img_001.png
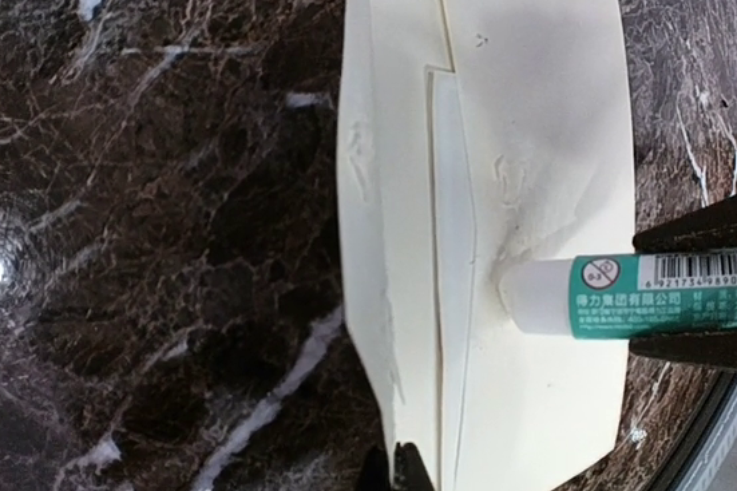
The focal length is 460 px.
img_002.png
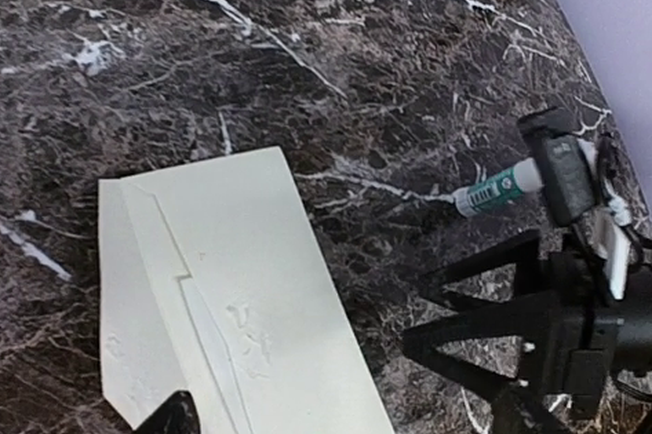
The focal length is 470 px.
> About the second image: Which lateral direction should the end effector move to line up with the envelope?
left
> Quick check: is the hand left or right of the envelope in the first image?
left
